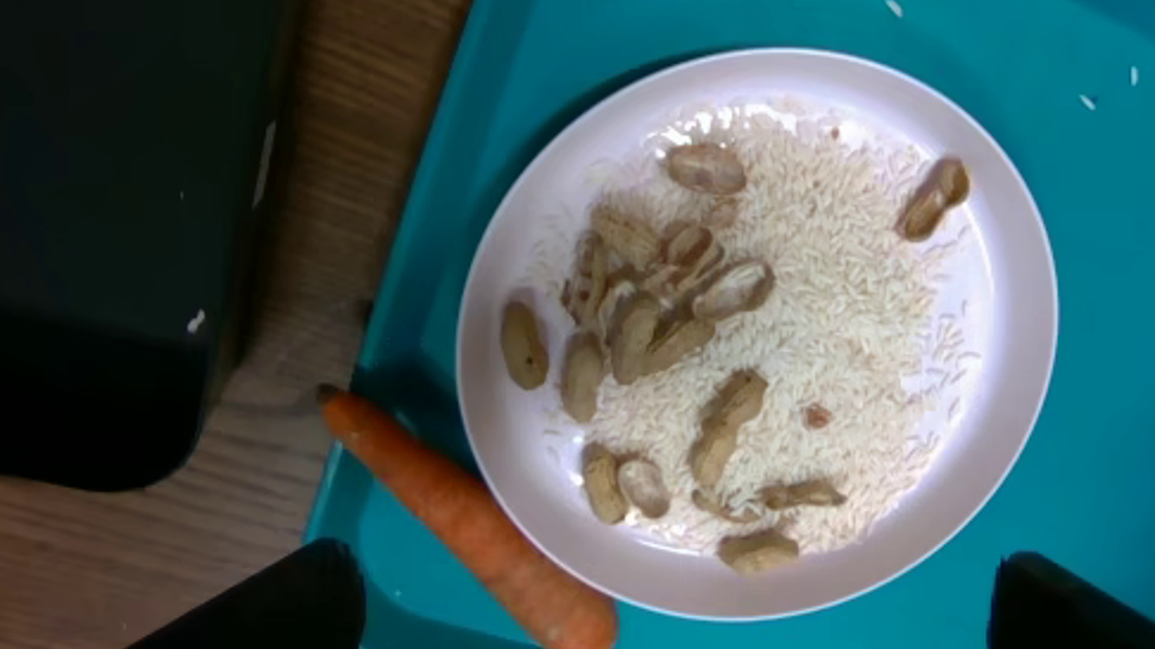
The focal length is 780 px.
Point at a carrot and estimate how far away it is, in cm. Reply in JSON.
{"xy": [559, 607], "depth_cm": 24.5}
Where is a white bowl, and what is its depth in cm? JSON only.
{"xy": [668, 581], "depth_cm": 26.3}
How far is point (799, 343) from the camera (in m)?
0.244
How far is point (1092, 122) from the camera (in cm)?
24.5
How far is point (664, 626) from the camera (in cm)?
28.6
